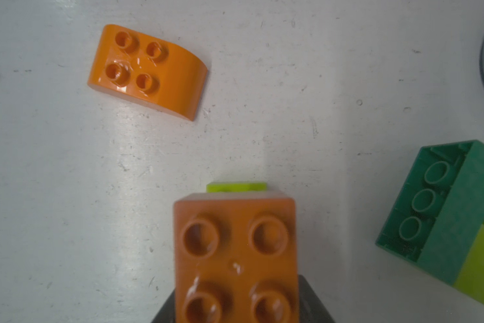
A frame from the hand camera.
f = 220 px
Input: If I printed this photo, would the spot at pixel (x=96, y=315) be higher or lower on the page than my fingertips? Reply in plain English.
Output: The spot at pixel (x=96, y=315) is lower in the photo.
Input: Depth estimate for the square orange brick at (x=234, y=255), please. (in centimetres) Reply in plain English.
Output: The square orange brick at (x=234, y=255) sits about 6.2 centimeters away.
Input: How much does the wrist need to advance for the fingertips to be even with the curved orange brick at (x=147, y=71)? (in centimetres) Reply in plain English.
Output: About 6.4 centimeters along the axis.
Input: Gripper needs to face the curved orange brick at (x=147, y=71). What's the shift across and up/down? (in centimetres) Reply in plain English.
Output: Shift 4.6 centimeters left and 7.6 centimeters up.
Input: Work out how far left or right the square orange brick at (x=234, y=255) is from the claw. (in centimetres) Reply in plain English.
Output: That's 0.2 centimeters left.
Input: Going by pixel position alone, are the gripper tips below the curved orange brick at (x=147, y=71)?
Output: Yes.
